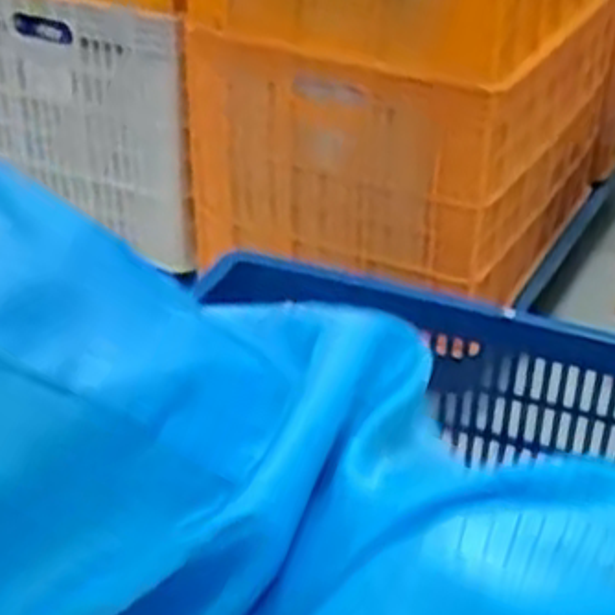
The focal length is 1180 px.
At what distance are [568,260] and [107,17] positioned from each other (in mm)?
1040

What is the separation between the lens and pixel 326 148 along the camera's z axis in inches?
62.15

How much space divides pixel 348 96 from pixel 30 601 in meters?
1.332

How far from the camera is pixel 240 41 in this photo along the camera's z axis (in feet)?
5.181

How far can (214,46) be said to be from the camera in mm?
1605

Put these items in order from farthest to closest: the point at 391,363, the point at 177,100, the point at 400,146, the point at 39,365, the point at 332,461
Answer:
the point at 177,100, the point at 400,146, the point at 391,363, the point at 332,461, the point at 39,365

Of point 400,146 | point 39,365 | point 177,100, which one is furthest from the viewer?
point 177,100

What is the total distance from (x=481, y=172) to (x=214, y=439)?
1.234 metres

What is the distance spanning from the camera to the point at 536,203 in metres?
1.722

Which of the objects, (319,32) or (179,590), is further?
(319,32)

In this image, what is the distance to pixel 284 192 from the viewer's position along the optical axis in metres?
1.645

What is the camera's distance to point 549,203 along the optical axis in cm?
174.2

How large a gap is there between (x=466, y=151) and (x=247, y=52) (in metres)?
0.333

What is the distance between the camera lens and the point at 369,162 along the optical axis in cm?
154.9

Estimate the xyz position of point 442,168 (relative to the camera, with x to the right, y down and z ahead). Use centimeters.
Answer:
(17.1, -17.6, 147.6)

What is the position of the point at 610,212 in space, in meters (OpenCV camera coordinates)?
(0.553, -0.173, 2.117)

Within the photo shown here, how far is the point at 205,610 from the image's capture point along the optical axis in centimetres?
28.5

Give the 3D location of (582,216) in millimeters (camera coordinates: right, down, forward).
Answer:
(514, -170, 2169)

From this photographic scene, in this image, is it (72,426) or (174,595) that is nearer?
(72,426)

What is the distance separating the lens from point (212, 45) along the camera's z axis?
1.605 meters

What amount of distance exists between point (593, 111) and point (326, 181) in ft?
1.958

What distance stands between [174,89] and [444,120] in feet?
1.345

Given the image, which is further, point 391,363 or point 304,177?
point 304,177
